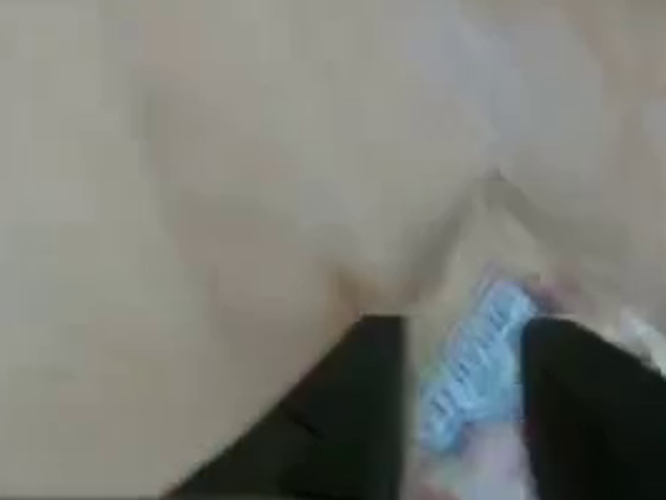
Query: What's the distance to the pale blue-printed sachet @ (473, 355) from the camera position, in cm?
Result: 16.1 cm
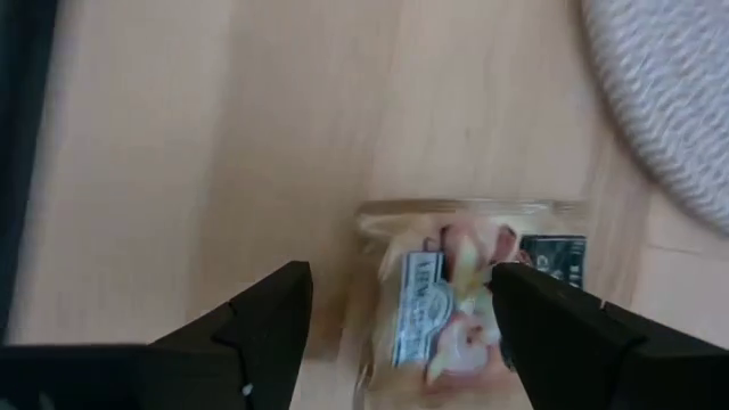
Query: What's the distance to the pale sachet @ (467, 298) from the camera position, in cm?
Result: 11.4 cm
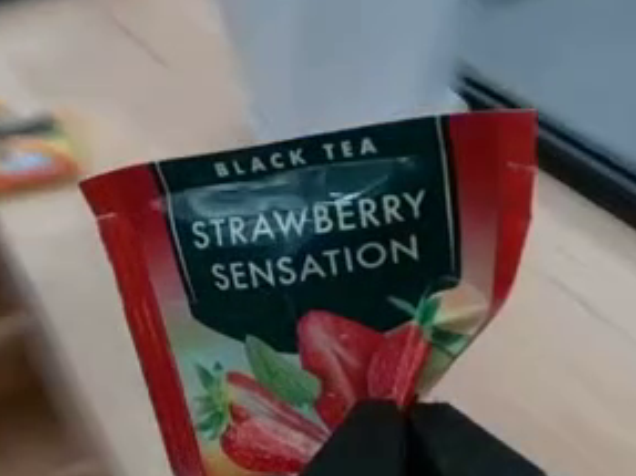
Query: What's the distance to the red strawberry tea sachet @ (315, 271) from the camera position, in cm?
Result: 11.4 cm
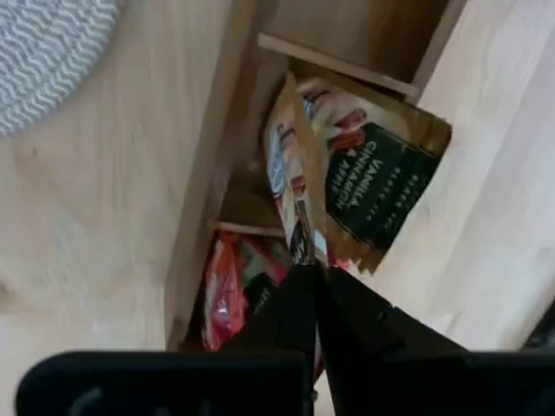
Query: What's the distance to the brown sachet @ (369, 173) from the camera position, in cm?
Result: 13.9 cm
